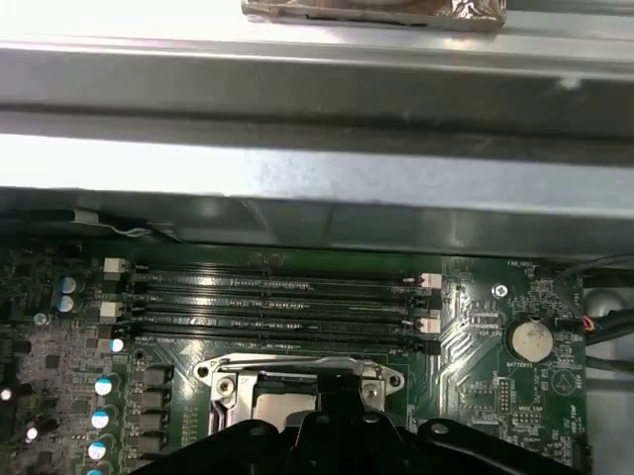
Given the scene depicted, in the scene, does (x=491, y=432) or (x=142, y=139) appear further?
(x=491, y=432)

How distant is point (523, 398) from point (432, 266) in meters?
0.08

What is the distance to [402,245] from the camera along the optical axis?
7.09 inches

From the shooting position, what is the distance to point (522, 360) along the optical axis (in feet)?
0.64

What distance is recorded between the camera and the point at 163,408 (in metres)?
0.19

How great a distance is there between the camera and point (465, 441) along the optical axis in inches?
4.01

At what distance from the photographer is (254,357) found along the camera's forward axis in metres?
0.19

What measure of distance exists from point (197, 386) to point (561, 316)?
184 millimetres

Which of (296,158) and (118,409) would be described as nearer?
(296,158)

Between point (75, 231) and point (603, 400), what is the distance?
10.98 inches

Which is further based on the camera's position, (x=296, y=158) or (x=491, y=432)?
(x=491, y=432)

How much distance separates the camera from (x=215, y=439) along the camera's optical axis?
0.10 meters

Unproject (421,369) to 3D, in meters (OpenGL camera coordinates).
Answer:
(0.053, -0.063, -0.193)

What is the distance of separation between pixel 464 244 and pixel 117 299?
15.8cm

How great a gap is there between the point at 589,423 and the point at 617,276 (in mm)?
80

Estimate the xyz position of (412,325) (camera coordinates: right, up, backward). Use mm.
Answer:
(47, -40, -189)

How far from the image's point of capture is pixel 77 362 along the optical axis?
7.54 inches

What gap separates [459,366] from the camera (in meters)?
0.19

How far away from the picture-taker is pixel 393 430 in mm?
106

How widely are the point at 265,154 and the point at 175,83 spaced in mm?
15

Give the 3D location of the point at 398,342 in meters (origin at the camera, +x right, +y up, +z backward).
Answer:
(0.041, -0.050, -0.193)
